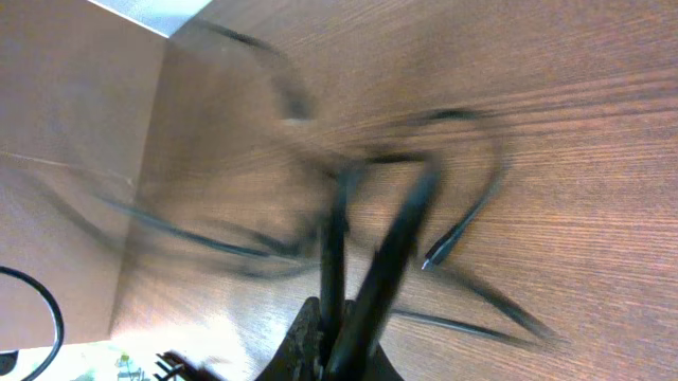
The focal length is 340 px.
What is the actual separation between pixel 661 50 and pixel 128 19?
41.90 inches

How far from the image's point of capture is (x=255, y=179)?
51.3cm

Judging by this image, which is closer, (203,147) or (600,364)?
(600,364)

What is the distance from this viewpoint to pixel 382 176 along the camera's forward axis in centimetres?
35.3

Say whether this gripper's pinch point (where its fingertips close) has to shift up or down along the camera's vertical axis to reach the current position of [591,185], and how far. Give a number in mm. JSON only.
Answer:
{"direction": "up", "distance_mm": 38}

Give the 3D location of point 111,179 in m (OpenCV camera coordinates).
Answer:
(-0.559, -0.027, 0.851)

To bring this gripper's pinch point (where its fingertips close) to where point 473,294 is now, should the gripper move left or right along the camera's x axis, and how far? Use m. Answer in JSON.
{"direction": "right", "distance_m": 0.109}

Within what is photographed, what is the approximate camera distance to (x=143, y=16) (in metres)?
0.875

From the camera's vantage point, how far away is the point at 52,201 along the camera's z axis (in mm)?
769

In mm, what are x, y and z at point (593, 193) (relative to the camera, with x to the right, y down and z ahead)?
(173, 2, 229)

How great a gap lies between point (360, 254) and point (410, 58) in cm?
21.0

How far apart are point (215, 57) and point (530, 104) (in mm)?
630

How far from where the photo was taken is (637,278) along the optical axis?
206 mm

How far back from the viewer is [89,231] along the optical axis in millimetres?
816

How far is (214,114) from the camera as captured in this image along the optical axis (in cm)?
65.5

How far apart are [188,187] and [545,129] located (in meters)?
0.615

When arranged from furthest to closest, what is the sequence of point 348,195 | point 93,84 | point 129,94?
point 129,94 > point 93,84 > point 348,195

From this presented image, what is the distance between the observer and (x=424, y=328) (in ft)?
0.959

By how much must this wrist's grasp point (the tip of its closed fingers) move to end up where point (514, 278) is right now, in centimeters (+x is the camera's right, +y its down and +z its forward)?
(13.2, 3.1, 15.8)

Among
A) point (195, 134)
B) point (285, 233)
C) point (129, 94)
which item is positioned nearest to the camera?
point (285, 233)

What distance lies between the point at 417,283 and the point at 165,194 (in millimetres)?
632

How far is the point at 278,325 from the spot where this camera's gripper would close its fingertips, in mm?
359

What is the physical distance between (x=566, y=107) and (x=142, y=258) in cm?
83.2

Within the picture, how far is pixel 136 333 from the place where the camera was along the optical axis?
2.357 ft

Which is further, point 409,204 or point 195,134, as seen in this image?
point 195,134

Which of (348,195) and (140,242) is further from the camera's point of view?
(140,242)

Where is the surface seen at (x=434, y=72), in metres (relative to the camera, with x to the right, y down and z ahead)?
(0.096, -0.115, 0.334)
